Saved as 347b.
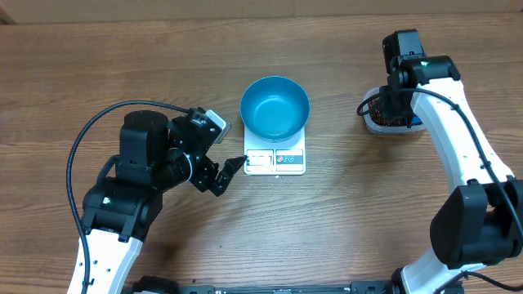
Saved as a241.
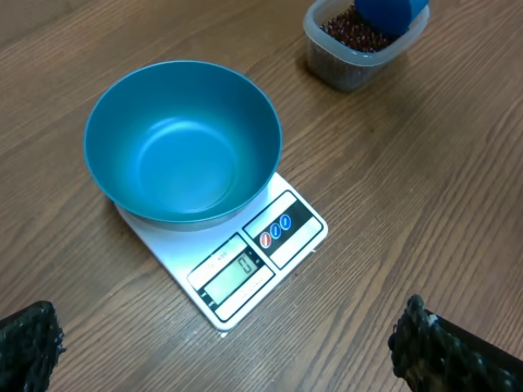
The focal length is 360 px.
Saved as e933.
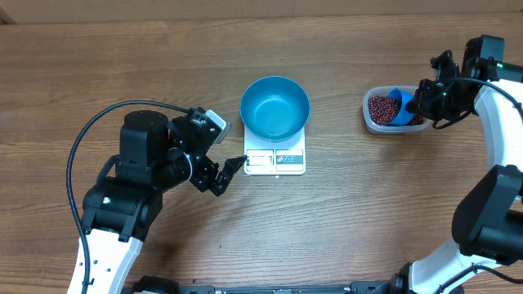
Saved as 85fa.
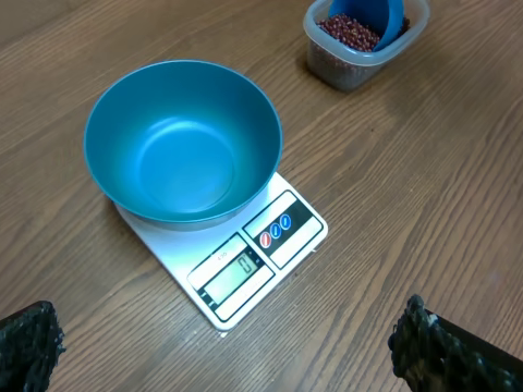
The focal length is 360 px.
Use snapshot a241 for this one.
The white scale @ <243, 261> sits 33.9 centimeters from the camera.
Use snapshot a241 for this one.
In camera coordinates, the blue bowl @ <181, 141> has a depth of 36.5 centimeters.
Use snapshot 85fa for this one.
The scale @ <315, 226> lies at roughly 36.9 centimeters from the camera.
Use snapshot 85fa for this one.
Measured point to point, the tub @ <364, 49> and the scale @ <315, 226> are 23.9 centimeters apart.
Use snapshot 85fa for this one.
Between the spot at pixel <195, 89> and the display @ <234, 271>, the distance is 18.4 centimeters.
